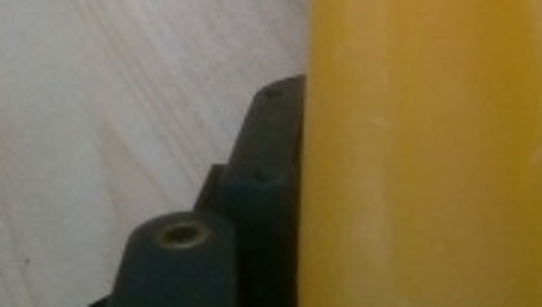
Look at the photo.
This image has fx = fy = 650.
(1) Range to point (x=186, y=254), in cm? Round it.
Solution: 7cm.
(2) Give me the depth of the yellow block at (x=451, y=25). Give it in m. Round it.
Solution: 0.07m.
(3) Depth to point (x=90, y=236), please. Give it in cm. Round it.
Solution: 13cm.
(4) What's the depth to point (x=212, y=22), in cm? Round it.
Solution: 15cm.
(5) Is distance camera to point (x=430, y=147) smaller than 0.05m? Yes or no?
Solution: No.
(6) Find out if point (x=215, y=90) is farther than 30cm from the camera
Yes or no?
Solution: No.
